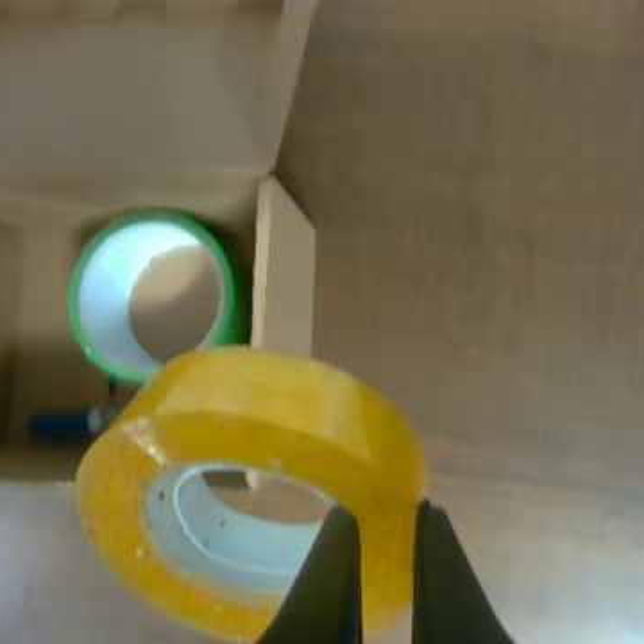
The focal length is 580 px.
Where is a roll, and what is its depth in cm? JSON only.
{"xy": [154, 235], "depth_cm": 32.1}
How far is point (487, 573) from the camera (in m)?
0.325
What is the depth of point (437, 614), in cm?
6.2
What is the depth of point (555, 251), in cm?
33.8
